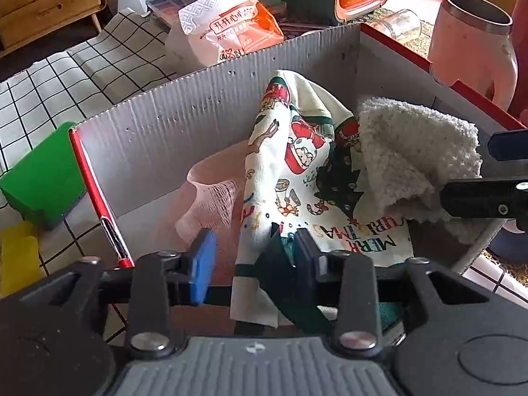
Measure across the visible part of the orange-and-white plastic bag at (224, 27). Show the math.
Physical size: about 13.7 cm
Edge pixels: (168, 58), (264, 6)
Size in the image = sqrt((264 - 168)^2 + (58 - 6)^2) = 109 px
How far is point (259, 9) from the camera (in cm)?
42.7
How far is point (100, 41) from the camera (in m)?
0.52
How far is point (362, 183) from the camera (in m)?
0.24
